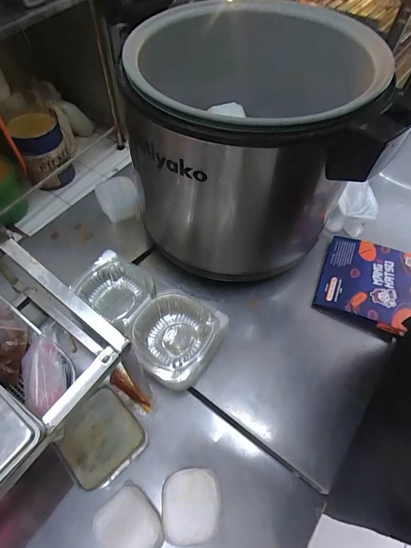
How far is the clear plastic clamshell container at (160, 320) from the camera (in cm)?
52.9
